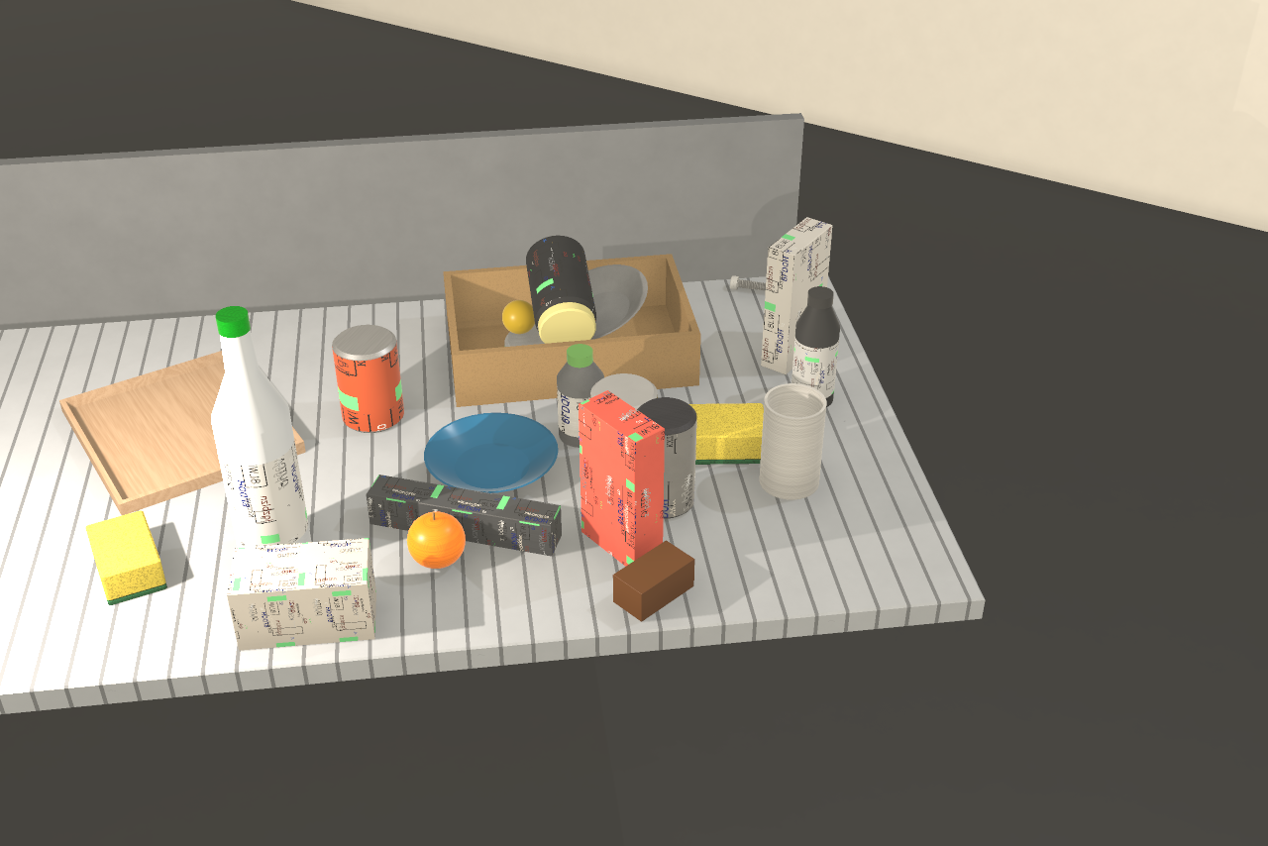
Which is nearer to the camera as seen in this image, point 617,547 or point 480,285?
point 617,547

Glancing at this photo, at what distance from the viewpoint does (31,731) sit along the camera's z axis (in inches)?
91.70

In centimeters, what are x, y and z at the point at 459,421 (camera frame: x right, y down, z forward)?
(-20.5, -0.2, 172.6)

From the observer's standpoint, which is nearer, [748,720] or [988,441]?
[748,720]

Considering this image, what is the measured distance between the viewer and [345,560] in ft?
4.759

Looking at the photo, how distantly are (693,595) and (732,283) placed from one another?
2.013 ft

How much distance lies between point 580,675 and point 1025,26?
219.1cm

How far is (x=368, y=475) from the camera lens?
1.681 m

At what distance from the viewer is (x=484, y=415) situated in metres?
1.736

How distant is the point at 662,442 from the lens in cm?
147.4

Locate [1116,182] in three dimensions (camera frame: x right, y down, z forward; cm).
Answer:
(124.3, -61.8, 379.8)

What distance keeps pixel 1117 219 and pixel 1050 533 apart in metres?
1.303

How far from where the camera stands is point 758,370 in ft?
6.087

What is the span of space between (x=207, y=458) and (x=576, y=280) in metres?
0.480

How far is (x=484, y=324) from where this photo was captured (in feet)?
6.361

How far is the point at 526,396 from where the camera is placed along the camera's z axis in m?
1.798

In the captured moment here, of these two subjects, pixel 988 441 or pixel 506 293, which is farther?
pixel 988 441
